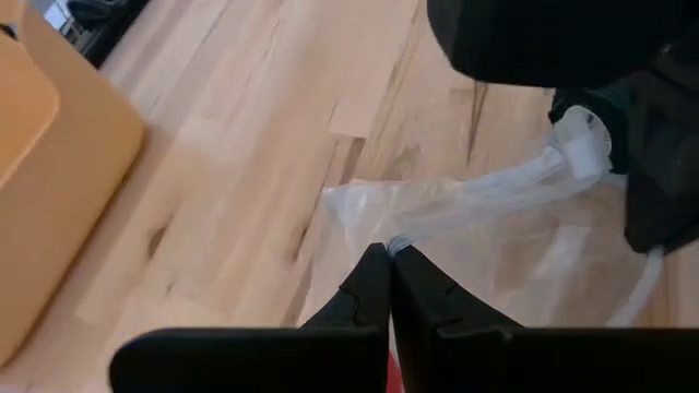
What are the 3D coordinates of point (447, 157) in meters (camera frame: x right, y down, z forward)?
(0.062, -0.027, 0.230)

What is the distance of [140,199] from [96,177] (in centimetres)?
3.6

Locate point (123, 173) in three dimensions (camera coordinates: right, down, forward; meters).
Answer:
(-0.201, -0.024, 0.310)

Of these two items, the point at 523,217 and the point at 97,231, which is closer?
the point at 523,217

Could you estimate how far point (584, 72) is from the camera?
7.9 cm

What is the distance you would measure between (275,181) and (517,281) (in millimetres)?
173

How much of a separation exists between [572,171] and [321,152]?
160 millimetres

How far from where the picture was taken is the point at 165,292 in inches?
9.89

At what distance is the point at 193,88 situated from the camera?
34.5cm

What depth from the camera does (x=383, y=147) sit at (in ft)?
0.812

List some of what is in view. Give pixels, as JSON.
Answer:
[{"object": "clear bag", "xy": [480, 236]}]

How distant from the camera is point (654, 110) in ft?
0.368

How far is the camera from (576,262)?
7.13 inches

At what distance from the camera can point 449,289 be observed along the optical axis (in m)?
0.073

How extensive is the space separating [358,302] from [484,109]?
0.679 feet

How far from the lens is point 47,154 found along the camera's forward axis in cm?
24.8

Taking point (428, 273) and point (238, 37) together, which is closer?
point (428, 273)

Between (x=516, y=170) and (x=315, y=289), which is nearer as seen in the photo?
(x=516, y=170)
